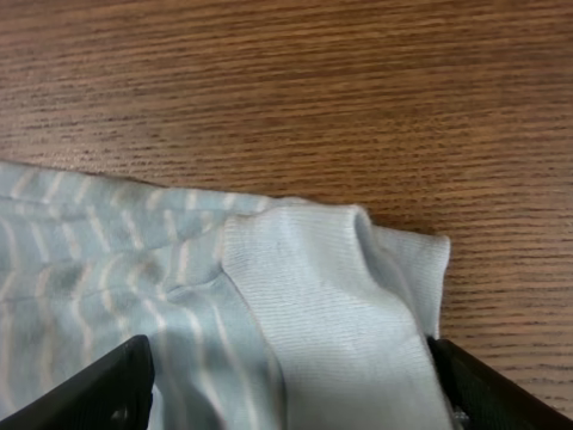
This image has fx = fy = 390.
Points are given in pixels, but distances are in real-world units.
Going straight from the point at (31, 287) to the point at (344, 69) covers 107 mm.
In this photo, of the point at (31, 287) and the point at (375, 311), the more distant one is the point at (31, 287).
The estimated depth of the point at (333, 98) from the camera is 103 mm.
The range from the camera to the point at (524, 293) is 96 mm.
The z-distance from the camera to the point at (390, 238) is 97 mm.
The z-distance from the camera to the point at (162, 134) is 109 mm.
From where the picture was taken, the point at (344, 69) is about 102 mm away.
